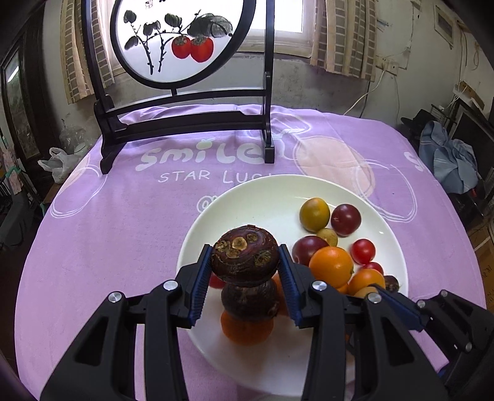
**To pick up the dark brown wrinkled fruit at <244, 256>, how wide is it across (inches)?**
Probably around 1.6 in.

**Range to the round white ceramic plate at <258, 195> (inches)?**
About 9.4 in from the camera.

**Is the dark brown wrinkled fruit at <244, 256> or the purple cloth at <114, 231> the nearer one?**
The dark brown wrinkled fruit is nearer.

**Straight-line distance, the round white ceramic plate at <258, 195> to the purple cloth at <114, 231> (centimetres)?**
Around 21.1 cm, point to point.

